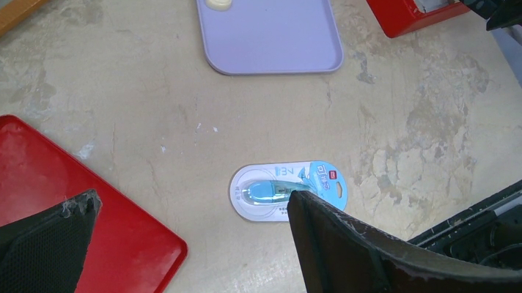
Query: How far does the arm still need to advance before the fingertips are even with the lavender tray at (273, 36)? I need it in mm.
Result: About 346 millimetres.
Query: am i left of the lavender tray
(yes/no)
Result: Yes.
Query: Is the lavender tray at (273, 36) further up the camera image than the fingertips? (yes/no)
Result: Yes.
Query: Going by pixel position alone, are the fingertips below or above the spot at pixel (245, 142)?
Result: Below.
